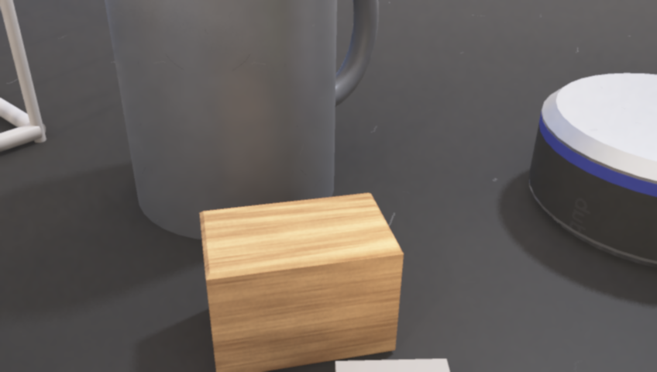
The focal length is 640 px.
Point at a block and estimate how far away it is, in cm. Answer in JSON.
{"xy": [300, 282], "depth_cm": 14.6}
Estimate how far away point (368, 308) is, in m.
0.154
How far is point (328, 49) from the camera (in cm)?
19.6
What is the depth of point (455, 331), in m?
0.171
